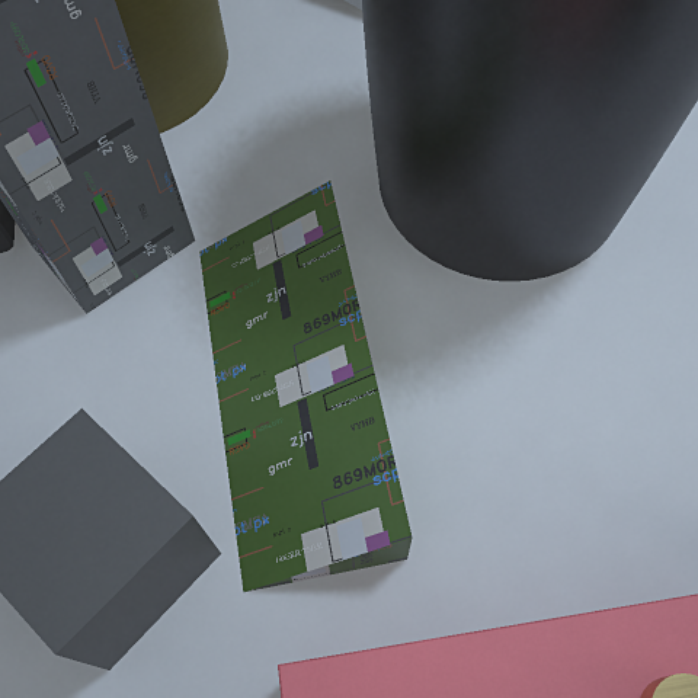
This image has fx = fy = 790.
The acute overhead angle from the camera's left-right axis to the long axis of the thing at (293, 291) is 79°.
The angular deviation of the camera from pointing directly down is 27°.
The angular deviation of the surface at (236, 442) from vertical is 60°.
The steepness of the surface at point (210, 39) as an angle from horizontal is 90°.
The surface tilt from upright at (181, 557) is 0°.
